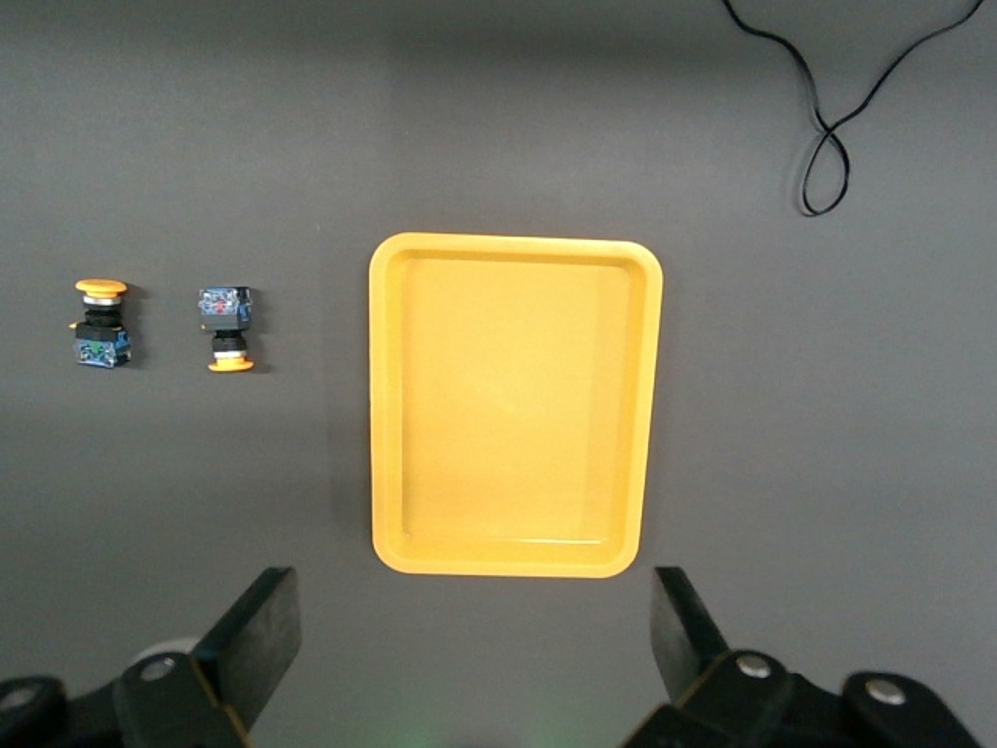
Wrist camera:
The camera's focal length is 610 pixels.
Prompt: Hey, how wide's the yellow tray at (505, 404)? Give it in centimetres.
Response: 26.8

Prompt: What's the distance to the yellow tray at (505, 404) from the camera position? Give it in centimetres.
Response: 59.8

